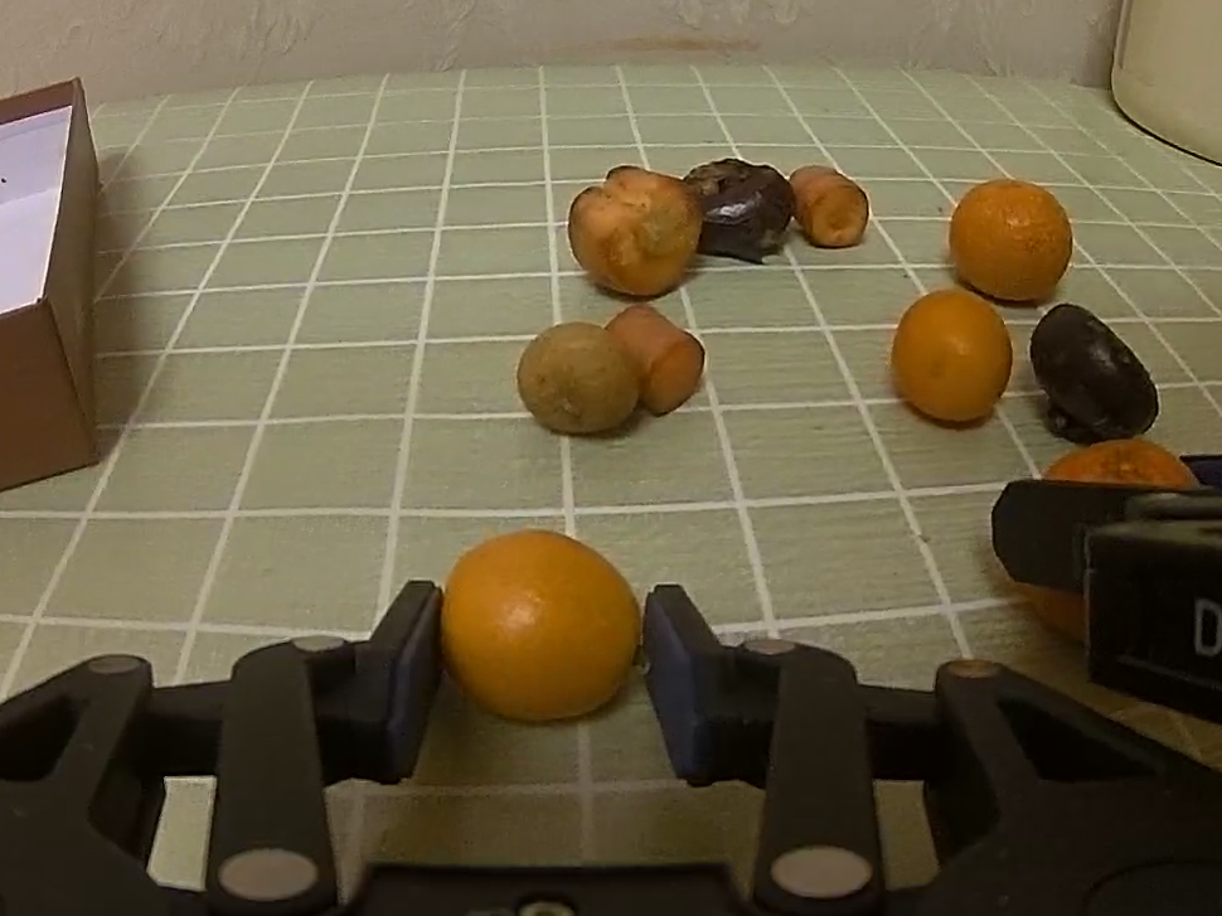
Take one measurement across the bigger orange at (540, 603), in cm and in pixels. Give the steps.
Real size ≈ 3.0 cm
Opposite edges: (540, 531), (540, 720)
Size in pixels = 720 − 531 = 189 px
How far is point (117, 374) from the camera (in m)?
0.244
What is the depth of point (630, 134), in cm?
37.5
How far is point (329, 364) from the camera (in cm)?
24.6
